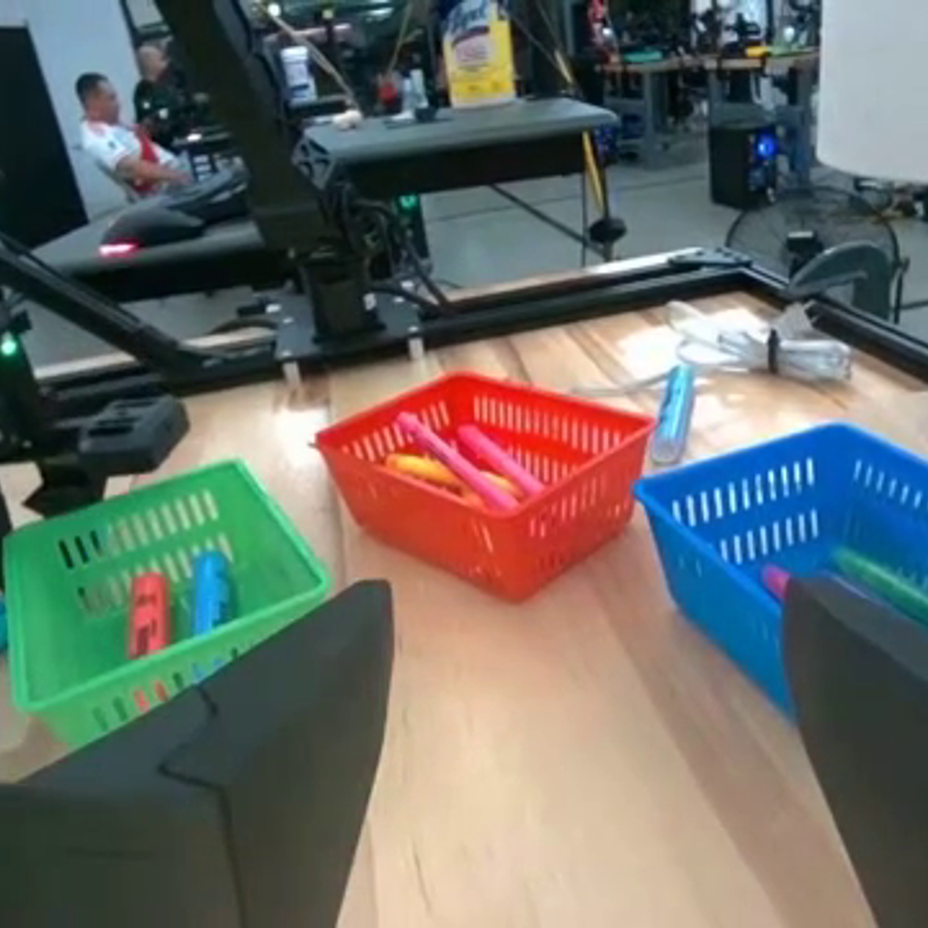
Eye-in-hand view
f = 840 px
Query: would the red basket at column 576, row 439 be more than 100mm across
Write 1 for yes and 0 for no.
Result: 1
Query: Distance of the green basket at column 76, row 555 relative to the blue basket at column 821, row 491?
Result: 357mm
